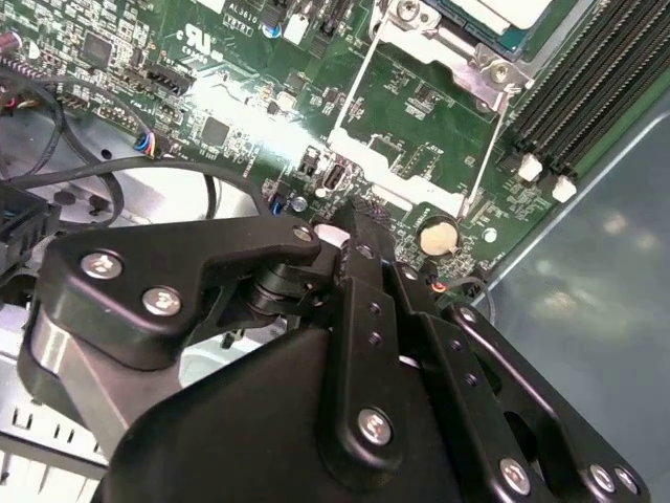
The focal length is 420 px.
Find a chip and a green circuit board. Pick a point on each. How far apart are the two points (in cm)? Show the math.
Chip: pixel (96, 49), depth ≈ 17.7 cm
Green circuit board: pixel (264, 100), depth ≈ 18.6 cm
Gap in the image plane ≈ 7.4 cm
Depth gap = 18.6 - 17.7 = 0.9 cm
Total distance = sqrt(gap in the image plane^2 + depth gap^2) = sqrt(7.4^2 + 0.9^2) = 7.5 cm
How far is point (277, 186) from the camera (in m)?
0.21
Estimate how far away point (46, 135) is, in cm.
21.1
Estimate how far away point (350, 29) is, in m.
0.17
